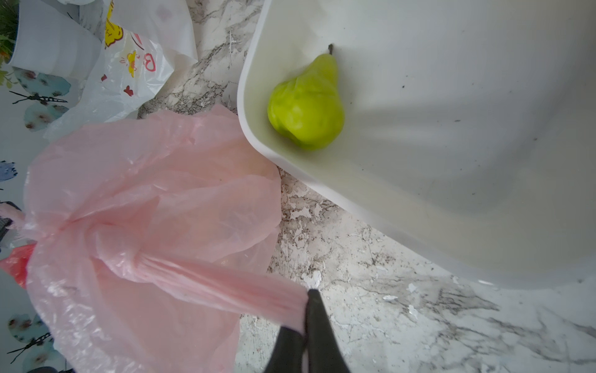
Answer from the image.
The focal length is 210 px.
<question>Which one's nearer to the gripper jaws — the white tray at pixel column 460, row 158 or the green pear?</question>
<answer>the green pear</answer>
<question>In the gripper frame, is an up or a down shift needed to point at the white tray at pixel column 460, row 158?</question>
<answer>up</answer>
